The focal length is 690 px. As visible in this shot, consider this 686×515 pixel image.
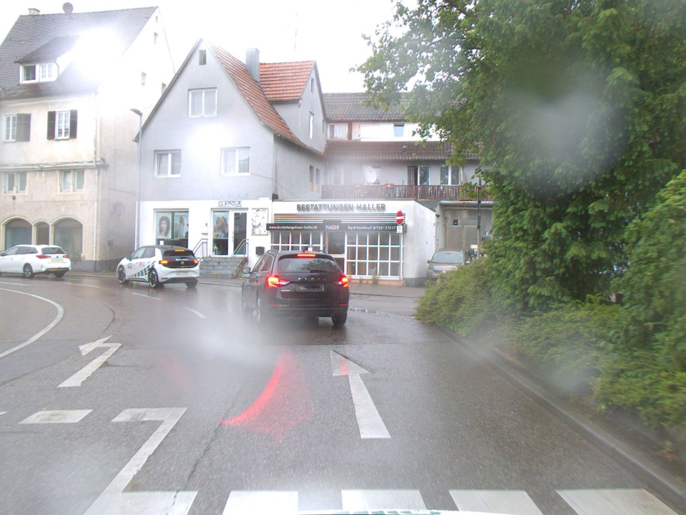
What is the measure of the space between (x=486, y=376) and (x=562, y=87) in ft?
11.3

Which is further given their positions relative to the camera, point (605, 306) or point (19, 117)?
point (19, 117)

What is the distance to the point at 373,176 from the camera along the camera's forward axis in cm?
4159

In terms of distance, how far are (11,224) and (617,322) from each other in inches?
1558

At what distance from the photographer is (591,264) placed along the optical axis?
8237mm

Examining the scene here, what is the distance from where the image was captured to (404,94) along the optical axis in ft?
60.0

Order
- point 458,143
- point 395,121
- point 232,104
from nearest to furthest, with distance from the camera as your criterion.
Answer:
point 458,143, point 232,104, point 395,121

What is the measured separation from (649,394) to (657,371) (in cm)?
35

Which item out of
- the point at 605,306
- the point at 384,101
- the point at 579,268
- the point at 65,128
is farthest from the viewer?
the point at 65,128

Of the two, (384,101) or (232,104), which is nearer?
(384,101)

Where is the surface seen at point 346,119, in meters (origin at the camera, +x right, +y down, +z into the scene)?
(0.19, -8.28, 43.50)

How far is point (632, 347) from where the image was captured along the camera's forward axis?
20.2 ft

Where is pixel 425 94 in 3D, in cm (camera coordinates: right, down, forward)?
(201, -376, 1672)

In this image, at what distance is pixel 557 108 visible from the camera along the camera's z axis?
27.4ft

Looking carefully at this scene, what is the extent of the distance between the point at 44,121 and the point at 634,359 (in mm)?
38557

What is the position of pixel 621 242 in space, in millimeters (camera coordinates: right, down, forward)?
(3291, -168, 8155)

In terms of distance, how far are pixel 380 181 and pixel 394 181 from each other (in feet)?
2.76

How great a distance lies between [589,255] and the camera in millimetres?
8190

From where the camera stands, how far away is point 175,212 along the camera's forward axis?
117 feet

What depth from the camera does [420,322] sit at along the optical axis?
1443cm

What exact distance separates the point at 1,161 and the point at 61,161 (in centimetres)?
428

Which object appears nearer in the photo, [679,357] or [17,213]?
[679,357]

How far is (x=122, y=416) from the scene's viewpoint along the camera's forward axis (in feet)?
21.2
